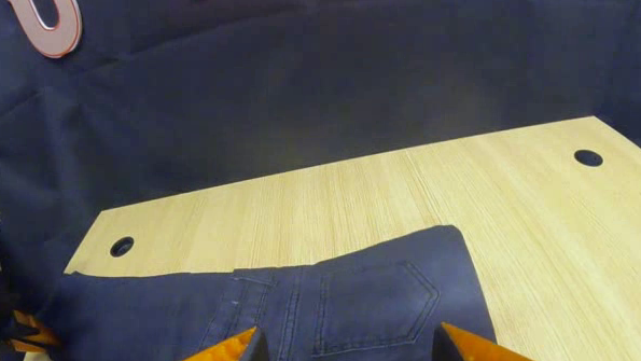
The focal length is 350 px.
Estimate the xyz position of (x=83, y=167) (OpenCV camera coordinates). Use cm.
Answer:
(-58.6, -4.0, 70.8)

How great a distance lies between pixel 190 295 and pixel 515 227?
1.470 ft

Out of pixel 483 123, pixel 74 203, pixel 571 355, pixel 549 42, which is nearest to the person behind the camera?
pixel 571 355

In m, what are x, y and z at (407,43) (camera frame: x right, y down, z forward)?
(0.134, -0.245, 0.493)

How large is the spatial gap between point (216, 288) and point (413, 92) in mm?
462

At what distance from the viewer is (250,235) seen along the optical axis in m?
0.53

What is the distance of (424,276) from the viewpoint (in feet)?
1.11

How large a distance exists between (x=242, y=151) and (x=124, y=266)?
33.7 cm

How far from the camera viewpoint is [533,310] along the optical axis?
0.29 meters

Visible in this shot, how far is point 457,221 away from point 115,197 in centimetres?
77.9

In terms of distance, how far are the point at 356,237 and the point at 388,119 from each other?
0.844 ft

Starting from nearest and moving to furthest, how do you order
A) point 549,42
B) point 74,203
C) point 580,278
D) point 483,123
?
point 580,278 → point 549,42 → point 483,123 → point 74,203

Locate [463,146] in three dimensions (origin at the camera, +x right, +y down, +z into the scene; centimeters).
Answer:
(26.5, -7.4, 59.9)

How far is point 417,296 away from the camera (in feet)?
1.06

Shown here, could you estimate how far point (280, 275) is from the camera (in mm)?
409

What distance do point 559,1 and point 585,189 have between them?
358mm

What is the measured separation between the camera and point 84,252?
0.60 meters

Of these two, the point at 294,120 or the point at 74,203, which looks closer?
the point at 294,120

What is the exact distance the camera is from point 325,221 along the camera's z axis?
51.9 centimetres

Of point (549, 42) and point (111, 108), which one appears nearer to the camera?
point (549, 42)

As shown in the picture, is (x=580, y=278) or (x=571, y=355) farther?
(x=580, y=278)

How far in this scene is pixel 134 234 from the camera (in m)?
0.62

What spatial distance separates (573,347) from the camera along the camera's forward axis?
9.34 inches
